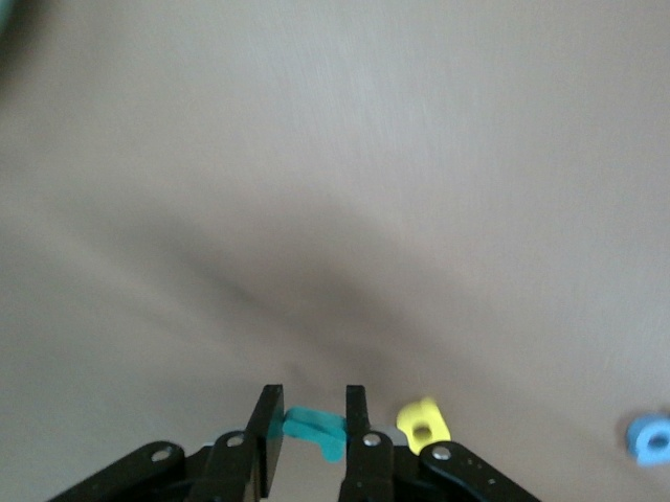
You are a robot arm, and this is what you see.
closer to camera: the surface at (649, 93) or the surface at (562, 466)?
The surface at (649, 93).
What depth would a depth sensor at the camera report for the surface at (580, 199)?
0.190 meters.
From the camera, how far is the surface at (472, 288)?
0.198 meters.
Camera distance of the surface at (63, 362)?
0.203 meters.
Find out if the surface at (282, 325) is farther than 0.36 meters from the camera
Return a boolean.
False
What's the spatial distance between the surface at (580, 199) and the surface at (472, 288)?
0.065 meters.
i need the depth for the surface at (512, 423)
0.213 meters.
